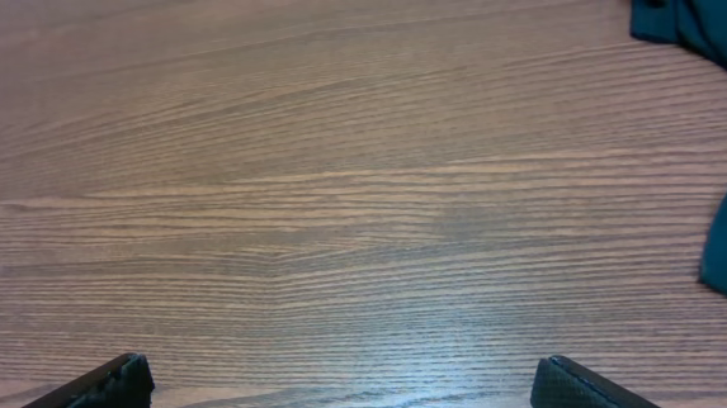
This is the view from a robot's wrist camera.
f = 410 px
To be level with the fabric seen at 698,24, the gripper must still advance 11.0 inches.
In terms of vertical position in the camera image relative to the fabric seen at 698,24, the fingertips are further down.
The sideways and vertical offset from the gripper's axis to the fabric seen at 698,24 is 10.7 inches to the right and 3.2 inches up.
